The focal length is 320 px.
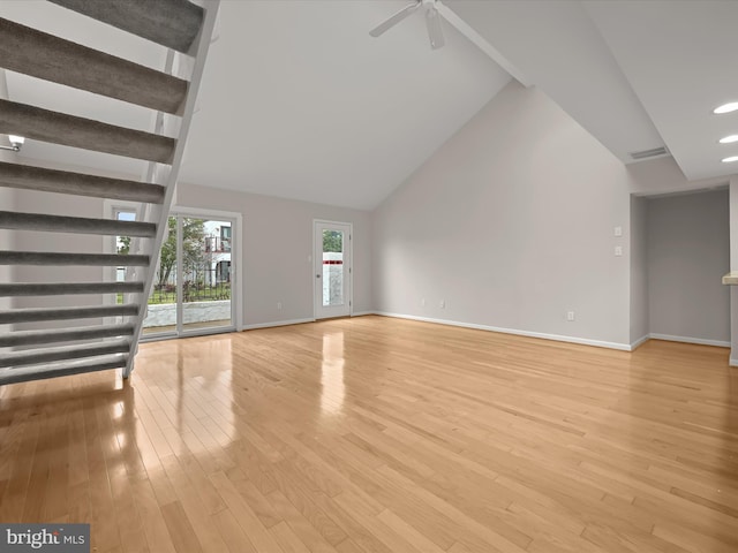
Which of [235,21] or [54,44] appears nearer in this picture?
[54,44]

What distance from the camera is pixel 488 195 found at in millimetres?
5766

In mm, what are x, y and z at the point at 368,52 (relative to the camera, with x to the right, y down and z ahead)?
(-8, -2940, 4234)

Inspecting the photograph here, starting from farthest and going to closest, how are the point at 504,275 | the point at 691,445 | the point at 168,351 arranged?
the point at 504,275 > the point at 168,351 > the point at 691,445

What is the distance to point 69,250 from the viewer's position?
438cm

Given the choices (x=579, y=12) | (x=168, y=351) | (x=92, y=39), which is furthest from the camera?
(x=168, y=351)

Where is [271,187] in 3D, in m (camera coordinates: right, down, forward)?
(-1.81, -1.66, 5.98)

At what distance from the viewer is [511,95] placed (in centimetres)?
546

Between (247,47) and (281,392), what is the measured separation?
12.2 feet

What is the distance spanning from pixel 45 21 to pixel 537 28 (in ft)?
13.1

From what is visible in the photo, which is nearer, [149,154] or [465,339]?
[149,154]

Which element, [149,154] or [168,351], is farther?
[168,351]

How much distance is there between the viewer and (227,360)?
3.99m

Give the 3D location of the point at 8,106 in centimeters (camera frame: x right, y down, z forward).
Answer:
(-154, -73, 138)

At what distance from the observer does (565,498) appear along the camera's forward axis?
61.6 inches

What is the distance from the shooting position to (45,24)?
2.85m

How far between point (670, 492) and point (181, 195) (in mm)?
6192

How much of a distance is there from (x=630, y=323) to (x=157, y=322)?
23.1ft

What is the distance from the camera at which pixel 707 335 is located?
15.0 feet

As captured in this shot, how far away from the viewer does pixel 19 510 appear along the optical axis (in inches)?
58.6

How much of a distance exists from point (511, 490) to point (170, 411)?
2447 millimetres

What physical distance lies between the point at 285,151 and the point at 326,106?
102cm

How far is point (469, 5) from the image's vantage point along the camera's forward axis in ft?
4.82
